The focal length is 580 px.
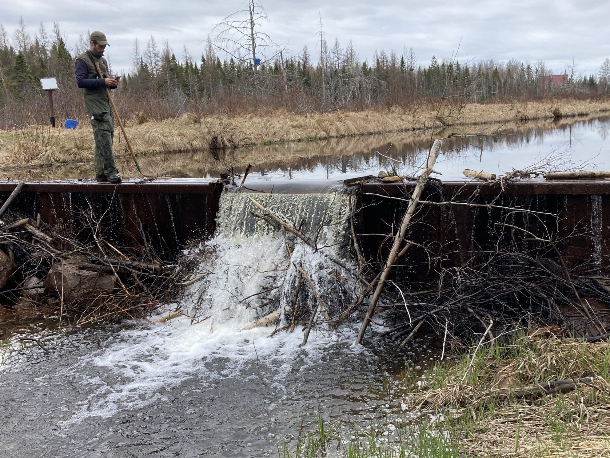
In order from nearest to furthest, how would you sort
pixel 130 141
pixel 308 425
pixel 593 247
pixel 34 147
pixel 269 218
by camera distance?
pixel 308 425 → pixel 593 247 → pixel 269 218 → pixel 34 147 → pixel 130 141

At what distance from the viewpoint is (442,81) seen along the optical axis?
192 feet

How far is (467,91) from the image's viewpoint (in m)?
5.97

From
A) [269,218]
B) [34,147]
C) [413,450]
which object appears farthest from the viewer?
[34,147]

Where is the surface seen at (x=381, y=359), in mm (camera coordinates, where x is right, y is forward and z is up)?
(649, 4898, -1103)

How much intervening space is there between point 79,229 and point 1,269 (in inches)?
48.8

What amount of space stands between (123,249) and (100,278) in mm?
963

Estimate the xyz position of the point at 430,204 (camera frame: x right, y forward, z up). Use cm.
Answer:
(132, 609, 26)

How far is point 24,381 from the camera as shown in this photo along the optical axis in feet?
15.7

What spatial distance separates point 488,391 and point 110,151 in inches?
244

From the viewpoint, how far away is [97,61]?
7.95m

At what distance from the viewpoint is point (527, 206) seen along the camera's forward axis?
18.9 ft

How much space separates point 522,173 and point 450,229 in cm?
91

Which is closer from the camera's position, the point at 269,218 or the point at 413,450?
the point at 413,450

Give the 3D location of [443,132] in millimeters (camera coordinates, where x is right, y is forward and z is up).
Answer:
(5177, 21847, 3607)

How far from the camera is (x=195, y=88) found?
65715 millimetres

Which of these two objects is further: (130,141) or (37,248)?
(130,141)

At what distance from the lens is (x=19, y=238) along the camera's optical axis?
307 inches

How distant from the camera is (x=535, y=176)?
6033mm

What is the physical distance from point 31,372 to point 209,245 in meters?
2.69

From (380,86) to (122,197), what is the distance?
1548 inches

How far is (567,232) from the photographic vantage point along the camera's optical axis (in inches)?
221

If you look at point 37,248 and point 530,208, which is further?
point 37,248
